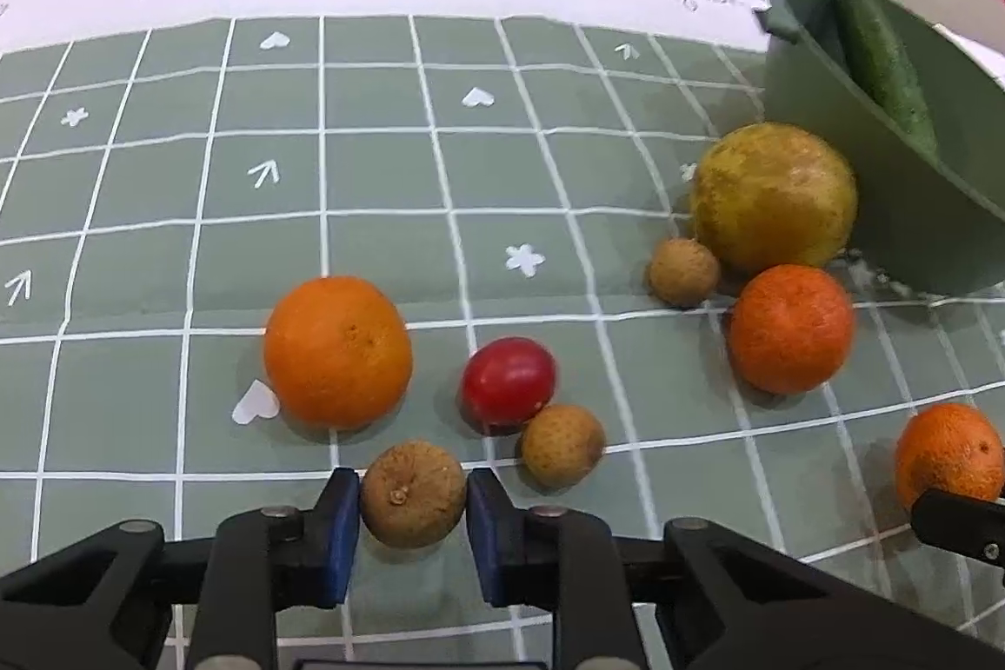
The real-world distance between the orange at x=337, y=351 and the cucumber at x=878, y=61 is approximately three hundred fourteen millimetres.
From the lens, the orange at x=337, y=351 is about one hundred seventy-five millimetres away.
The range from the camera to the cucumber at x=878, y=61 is two hundred fifty-seven millimetres.
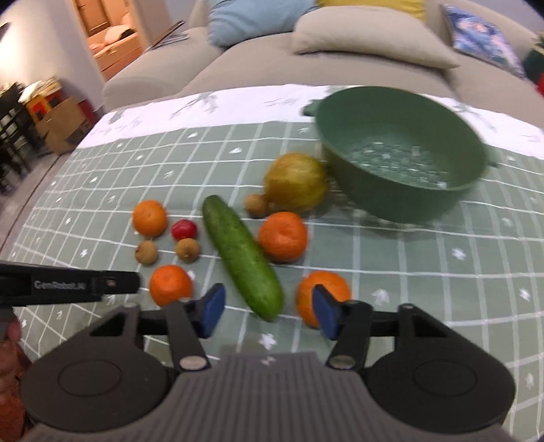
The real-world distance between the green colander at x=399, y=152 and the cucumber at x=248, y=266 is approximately two hundred sixty-three millimetres.
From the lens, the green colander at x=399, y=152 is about three hundred thirteen millimetres away.
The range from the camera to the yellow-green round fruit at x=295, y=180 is two hundred thirty-seven millimetres.
